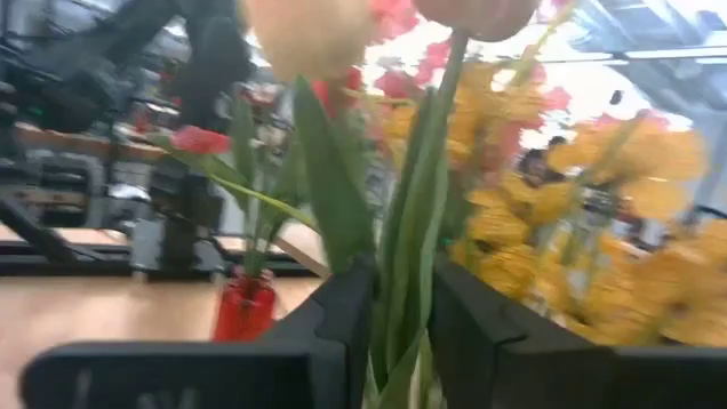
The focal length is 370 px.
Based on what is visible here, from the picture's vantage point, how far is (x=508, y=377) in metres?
0.059

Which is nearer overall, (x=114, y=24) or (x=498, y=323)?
(x=498, y=323)

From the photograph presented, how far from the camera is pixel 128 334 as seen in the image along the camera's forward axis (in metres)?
0.408

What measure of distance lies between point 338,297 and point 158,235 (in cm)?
57.6

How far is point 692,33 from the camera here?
2.825 m

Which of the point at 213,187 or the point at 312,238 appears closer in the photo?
the point at 312,238

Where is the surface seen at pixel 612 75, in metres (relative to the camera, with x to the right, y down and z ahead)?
(2.030, -1.051, 3.004)

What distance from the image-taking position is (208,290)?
0.542m

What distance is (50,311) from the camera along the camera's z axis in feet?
1.351

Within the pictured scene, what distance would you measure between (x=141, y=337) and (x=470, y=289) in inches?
17.49

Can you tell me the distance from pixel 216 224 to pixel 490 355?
1.854 feet

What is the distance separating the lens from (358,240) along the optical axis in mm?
100

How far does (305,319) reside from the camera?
0.064 meters

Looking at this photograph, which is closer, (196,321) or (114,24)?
(114,24)

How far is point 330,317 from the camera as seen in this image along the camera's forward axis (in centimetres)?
6.5

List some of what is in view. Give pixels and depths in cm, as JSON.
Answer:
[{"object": "green stem", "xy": [412, 273], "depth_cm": 9.1}]

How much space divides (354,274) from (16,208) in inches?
21.98

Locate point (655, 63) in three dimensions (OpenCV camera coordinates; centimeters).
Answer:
(232.1, -112.2, 292.1)
